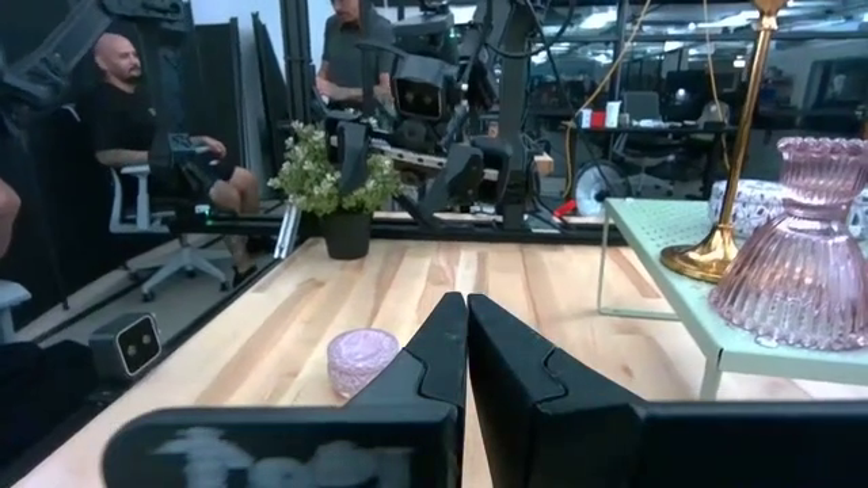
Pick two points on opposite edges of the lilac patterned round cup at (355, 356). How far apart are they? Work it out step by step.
True size ≈ 5.9 cm
Endpoints: (331, 381), (381, 331)
Apparent size = √((381 − 331)² + (381 − 331)²) = 71 px
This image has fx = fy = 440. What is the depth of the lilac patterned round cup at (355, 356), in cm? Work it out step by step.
Depth = focal length × true size ÷ apparent size = 440 × 5.9 ÷ 71 = 36.6 cm
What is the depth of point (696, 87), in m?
4.144
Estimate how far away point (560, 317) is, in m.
0.513
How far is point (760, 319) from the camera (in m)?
0.212
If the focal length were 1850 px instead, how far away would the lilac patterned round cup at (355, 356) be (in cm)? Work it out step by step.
Depth = focal length × true size ÷ apparent size = 1850 × 5.9 ÷ 71 = 153.7 cm
